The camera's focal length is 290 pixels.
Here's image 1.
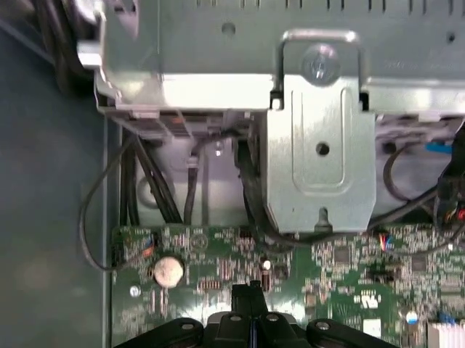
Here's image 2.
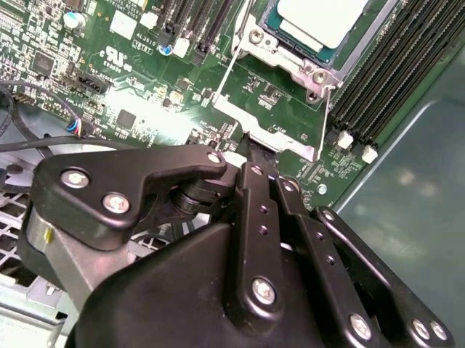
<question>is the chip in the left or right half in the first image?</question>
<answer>right</answer>
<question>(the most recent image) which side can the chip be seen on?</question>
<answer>left</answer>
